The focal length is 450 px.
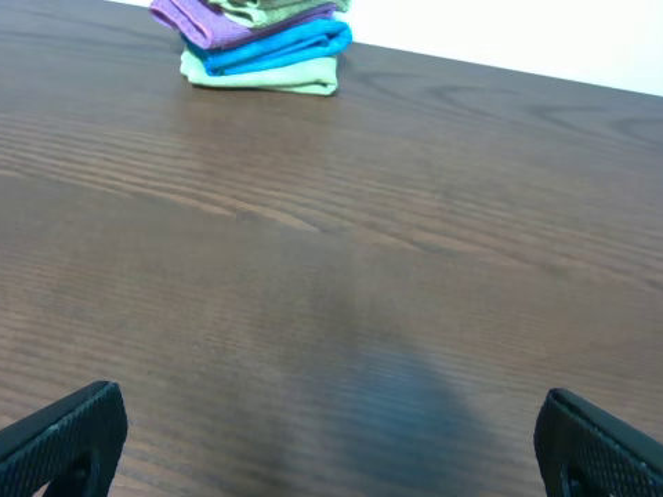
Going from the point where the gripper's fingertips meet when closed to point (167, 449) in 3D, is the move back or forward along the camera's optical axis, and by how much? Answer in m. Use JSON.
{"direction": "forward", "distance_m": 0.114}

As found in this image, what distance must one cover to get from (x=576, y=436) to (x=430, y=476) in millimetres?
154

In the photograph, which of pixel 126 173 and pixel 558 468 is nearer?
pixel 558 468

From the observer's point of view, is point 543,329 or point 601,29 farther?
point 601,29

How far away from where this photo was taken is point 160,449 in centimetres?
20.9

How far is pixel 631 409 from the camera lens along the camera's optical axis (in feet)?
0.826

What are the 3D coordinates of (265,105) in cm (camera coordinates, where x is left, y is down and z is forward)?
(6.3, -13.8, 43.2)

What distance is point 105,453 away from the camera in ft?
0.290

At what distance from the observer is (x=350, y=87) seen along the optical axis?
479mm

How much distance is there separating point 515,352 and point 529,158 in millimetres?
226

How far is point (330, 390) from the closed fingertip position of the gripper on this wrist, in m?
0.150

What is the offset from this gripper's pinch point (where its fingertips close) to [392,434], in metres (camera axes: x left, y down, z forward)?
(-0.033, 0.060, 0.132)

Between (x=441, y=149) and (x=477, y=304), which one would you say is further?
(x=441, y=149)

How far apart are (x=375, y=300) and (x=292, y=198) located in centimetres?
10.8

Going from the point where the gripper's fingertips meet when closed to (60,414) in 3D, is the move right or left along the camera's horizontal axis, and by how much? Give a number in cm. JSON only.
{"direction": "left", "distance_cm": 4.4}

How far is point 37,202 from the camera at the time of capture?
1.013 ft

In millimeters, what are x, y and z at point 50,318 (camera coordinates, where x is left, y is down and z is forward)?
(157, 39, 248)

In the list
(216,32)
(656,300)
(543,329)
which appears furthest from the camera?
(216,32)

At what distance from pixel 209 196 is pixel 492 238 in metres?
0.214

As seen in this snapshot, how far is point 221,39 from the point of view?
0.393m

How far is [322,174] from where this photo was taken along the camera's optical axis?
1.205 feet

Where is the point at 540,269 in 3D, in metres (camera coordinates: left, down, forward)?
(-0.149, 0.015, 0.320)

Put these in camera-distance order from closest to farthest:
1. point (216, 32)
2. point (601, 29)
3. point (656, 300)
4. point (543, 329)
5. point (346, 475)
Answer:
point (346, 475)
point (543, 329)
point (656, 300)
point (216, 32)
point (601, 29)

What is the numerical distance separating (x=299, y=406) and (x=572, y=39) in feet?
1.874

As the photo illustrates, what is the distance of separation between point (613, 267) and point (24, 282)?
1.303ft

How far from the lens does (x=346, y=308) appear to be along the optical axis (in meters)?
0.277

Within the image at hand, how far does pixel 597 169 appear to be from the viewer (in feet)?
1.385
